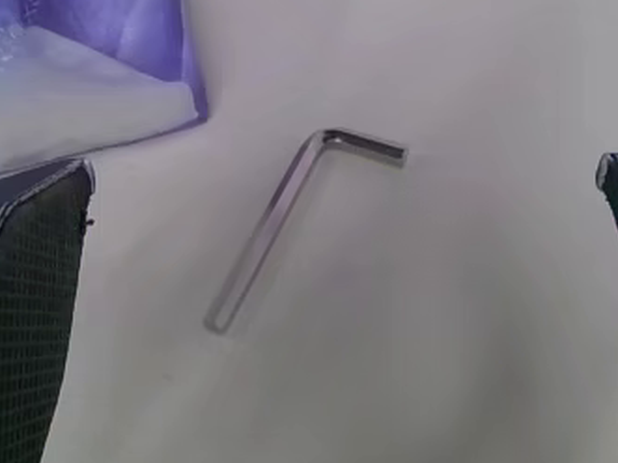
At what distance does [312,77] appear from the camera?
0.712ft

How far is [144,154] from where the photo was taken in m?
0.20

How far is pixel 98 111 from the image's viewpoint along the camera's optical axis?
0.645 feet

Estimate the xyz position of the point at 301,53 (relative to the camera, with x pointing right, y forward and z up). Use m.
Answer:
(-0.002, 0.223, 0.055)

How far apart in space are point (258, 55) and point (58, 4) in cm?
6.4

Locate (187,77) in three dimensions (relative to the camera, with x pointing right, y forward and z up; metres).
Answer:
(-0.034, 0.203, 0.044)

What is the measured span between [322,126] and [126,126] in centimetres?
5.5

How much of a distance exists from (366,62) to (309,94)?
22 millimetres

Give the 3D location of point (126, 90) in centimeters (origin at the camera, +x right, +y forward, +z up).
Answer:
(-5.0, 19.5, 3.8)

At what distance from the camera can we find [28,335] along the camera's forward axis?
7.7 centimetres

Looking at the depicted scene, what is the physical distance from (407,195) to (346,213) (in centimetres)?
1.7

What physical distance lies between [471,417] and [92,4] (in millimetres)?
137

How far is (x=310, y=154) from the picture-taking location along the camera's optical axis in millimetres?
201

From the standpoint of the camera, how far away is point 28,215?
0.256 feet

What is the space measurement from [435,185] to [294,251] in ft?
0.14

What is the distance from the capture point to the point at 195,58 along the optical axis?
21.2cm

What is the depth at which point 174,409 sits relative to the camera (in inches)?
6.08

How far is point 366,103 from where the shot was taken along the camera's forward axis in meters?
0.21
